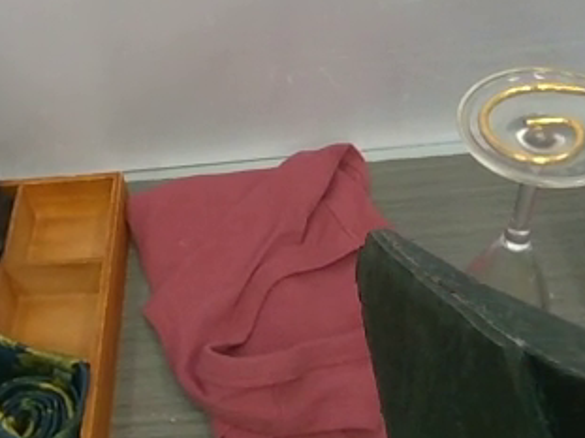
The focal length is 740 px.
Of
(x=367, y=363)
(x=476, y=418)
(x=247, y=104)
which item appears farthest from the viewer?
(x=247, y=104)

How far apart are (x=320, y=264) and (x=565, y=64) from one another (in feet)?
0.870

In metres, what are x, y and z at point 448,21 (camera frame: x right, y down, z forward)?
(0.120, -0.155, 0.589)

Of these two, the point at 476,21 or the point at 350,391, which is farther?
the point at 476,21

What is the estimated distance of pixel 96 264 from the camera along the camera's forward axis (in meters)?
0.554

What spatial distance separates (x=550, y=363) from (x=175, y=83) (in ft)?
1.819

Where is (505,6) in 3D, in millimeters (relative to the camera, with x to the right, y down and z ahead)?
(161, -163, 584)

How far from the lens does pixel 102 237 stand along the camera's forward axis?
614 millimetres

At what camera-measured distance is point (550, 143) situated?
327mm

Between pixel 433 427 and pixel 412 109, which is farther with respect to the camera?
pixel 412 109

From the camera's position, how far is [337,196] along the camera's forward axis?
615 millimetres

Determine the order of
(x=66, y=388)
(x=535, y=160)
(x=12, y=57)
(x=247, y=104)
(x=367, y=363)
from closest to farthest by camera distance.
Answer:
1. (x=535, y=160)
2. (x=66, y=388)
3. (x=367, y=363)
4. (x=12, y=57)
5. (x=247, y=104)

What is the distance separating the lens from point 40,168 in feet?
2.210

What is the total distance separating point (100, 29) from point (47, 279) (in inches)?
7.98

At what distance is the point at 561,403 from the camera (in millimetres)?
81

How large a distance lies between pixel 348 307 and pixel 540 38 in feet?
0.872

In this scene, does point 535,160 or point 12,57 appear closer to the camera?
point 535,160

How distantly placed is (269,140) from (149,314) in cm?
20.3

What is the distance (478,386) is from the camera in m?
0.100

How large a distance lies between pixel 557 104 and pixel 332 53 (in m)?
0.290

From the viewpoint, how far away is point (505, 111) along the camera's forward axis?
338 mm

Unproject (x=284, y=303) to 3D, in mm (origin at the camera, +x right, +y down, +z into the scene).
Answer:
(-7, 60, 548)

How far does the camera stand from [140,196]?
60.2 cm
